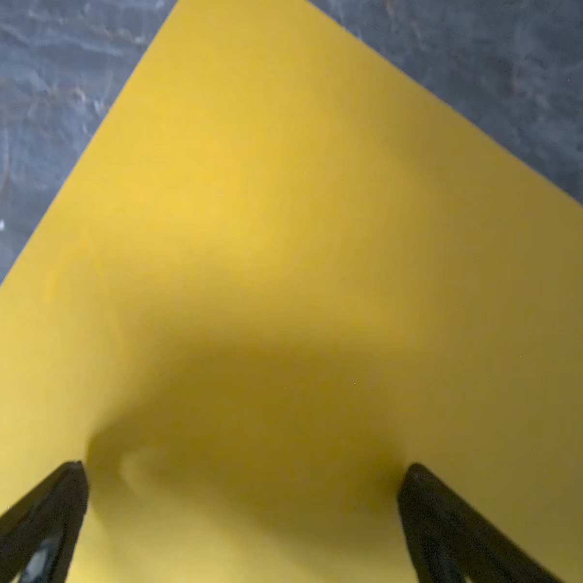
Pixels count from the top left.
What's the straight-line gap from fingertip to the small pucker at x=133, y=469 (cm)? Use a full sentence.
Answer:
Right now, the small pucker at x=133, y=469 is 3.2 centimeters from the gripper tips.
